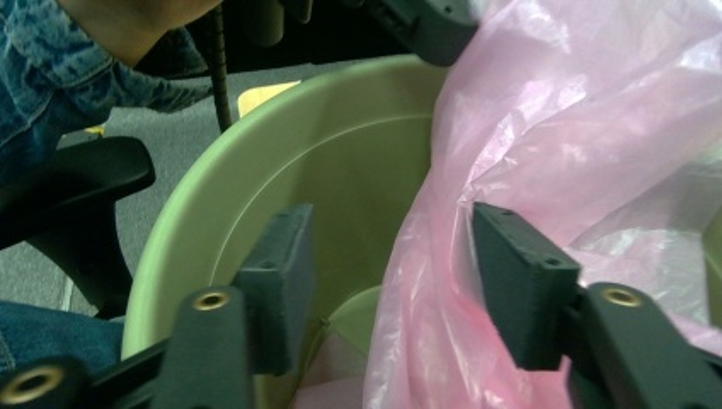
Question: Which is more close to camera, pixel [557, 120] or pixel [140, 120]?
Answer: pixel [557, 120]

Question: Checking: how far is pixel [19, 101] from pixel [557, 120]?
Answer: 0.291 m

Question: Judging by depth only, is pixel [237, 218] nearer to the viewer than pixel [19, 101]? True or false?
Answer: true

